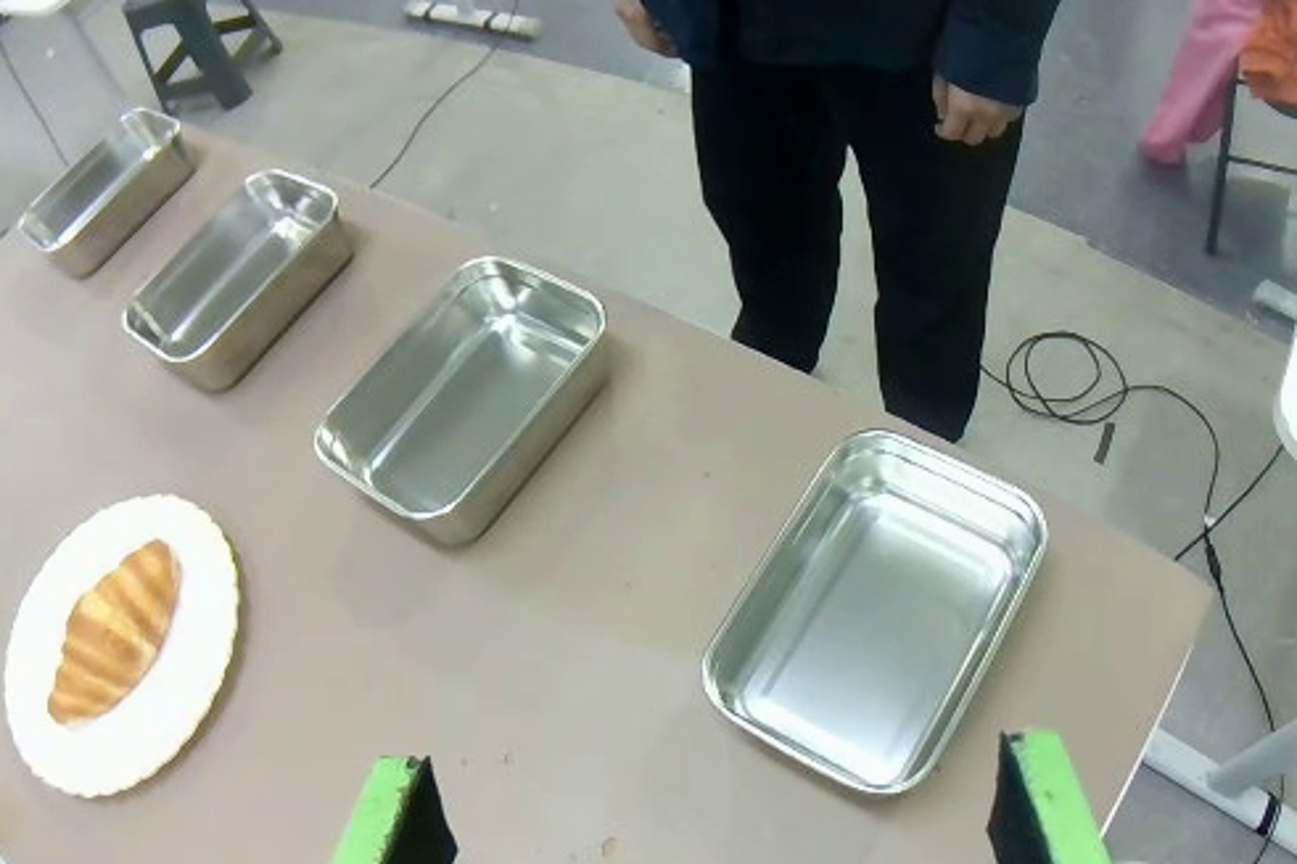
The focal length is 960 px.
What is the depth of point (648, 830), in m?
0.50
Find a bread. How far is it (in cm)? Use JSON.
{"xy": [117, 624], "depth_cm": 55.4}
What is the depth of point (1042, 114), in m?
1.91
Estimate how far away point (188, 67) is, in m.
2.58
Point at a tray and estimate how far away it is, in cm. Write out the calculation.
Position in the image: (482, 387)
Opposite edges: (382, 503), (561, 281)
Size in the image = √((561 - 382)² + (503 - 281)²) = 285 px
Physical size ≈ 18.9 cm
Depth = focal length · physical size / size in the image = 960 · 18.9 / 285 = 63.7 cm
